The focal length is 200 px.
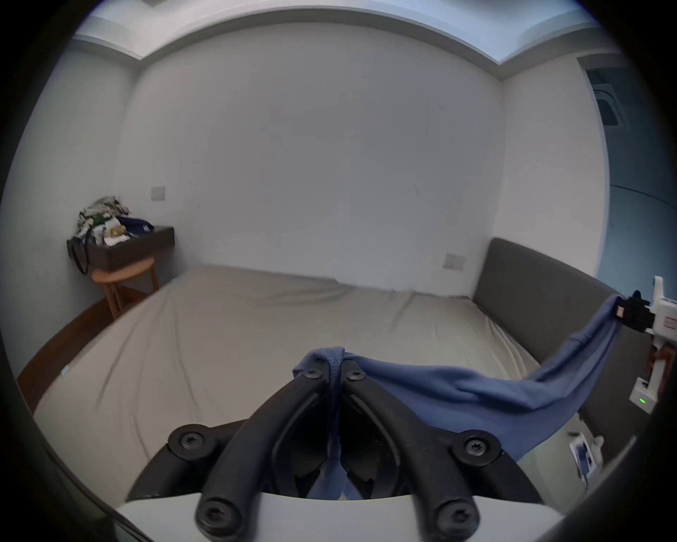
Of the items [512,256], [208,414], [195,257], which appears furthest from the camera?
[195,257]

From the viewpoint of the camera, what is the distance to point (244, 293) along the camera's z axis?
93.8cm

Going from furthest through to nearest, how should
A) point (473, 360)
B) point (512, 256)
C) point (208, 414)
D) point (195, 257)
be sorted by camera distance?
1. point (195, 257)
2. point (512, 256)
3. point (473, 360)
4. point (208, 414)

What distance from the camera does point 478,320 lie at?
39.88 inches

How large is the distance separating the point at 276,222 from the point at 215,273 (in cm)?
49.5

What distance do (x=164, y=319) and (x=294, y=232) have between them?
83.2 centimetres

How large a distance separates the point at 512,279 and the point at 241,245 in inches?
66.70

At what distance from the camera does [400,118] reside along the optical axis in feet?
3.035

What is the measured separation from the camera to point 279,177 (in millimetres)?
1041

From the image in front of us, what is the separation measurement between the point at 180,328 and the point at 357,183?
112.1 cm

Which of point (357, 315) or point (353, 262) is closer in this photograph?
point (357, 315)

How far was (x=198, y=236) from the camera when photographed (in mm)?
1138

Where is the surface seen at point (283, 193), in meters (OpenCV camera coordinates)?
(-0.321, -0.457, 1.074)

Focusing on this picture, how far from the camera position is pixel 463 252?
3.956ft

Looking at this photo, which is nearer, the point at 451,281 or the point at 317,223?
the point at 317,223

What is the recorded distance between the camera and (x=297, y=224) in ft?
3.736

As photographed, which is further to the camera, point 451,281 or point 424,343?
point 451,281

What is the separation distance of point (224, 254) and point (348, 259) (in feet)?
2.680

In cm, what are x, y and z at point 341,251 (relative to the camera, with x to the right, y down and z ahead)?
(1.5, -12.3, 119.8)

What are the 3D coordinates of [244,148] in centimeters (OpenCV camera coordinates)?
(-56.1, -73.7, 96.7)

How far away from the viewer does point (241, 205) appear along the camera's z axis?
1.087m

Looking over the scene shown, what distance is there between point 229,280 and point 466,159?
164.8cm

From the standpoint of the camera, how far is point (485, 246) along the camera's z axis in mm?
1184
